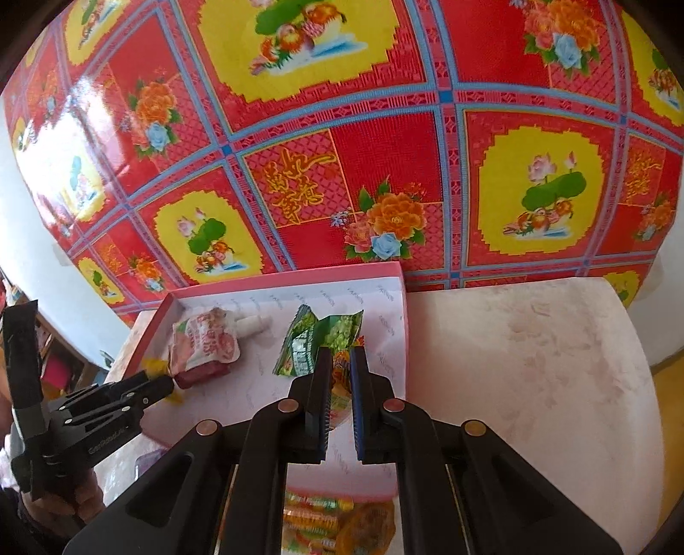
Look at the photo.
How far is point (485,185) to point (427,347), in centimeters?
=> The distance is about 12.4 cm.
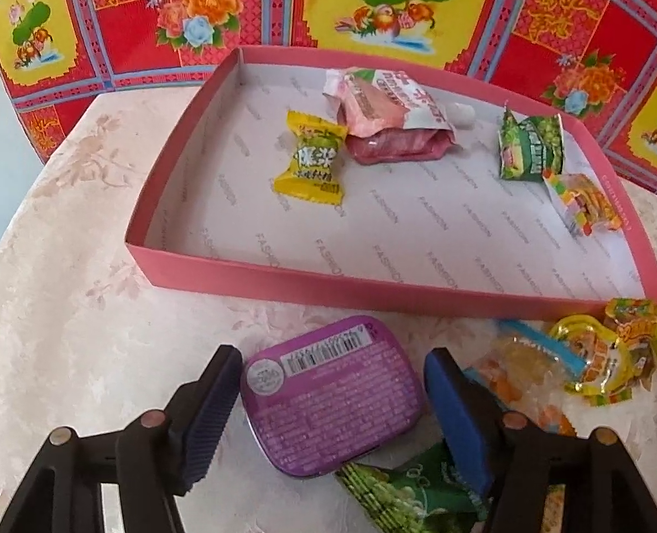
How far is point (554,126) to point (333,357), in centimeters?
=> The distance is about 22.4 cm.
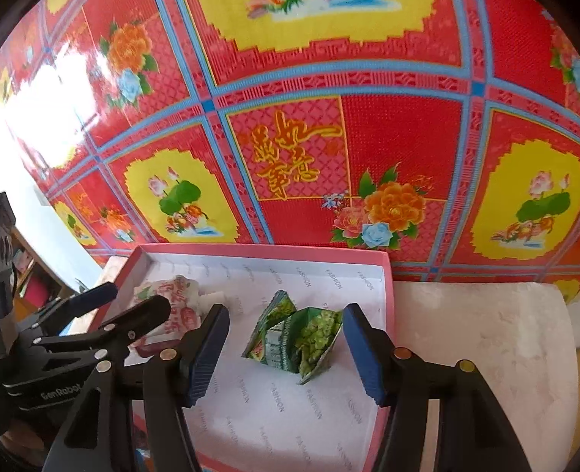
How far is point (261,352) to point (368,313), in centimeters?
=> The distance is about 8.5 cm.
